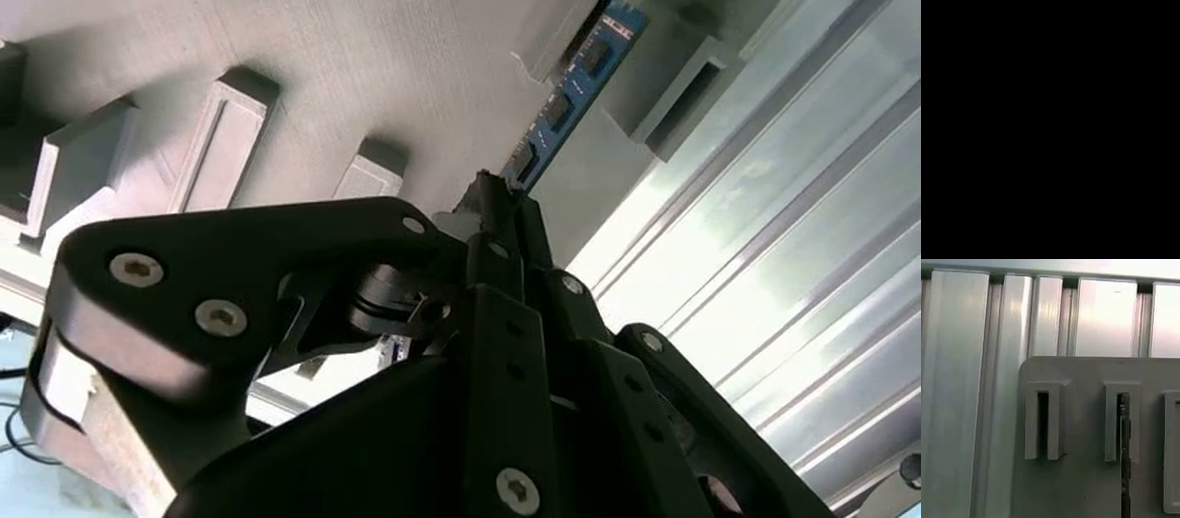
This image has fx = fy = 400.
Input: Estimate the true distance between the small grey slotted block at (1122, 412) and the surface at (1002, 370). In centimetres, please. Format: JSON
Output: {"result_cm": 6.8}
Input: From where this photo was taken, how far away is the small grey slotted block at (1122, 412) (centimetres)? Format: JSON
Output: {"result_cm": 18.6}
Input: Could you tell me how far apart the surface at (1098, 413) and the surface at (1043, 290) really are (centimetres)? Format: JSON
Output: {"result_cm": 7.1}
